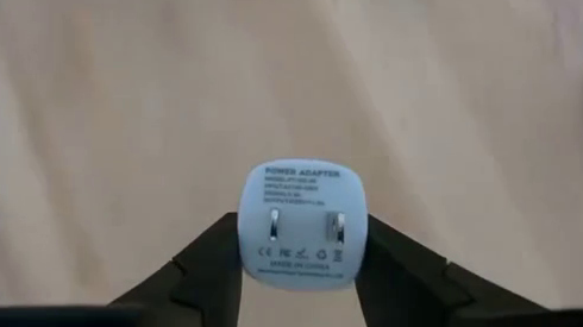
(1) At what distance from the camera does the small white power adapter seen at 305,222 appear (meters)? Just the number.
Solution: 0.087
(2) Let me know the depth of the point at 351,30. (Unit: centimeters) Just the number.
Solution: 22.0
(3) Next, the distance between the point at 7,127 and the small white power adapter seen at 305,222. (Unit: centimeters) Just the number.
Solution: 23.0
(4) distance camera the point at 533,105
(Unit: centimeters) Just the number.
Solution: 21.3
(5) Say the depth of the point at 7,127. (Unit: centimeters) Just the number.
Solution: 22.6
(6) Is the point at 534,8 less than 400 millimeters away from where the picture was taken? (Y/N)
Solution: Y.
